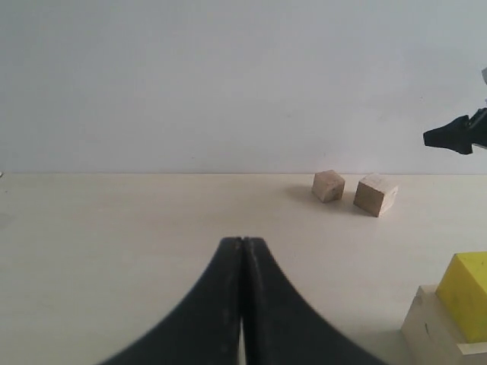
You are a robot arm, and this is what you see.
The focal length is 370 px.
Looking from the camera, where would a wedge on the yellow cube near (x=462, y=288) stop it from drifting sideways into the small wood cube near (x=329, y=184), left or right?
Left
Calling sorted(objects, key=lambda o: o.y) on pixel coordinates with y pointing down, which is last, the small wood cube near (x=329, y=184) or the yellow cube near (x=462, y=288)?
The yellow cube
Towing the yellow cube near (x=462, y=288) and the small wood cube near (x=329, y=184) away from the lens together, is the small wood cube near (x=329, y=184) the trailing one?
No
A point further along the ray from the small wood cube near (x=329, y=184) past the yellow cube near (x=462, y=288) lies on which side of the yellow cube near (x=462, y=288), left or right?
Right
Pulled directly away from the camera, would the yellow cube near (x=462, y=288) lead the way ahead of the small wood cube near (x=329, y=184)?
No
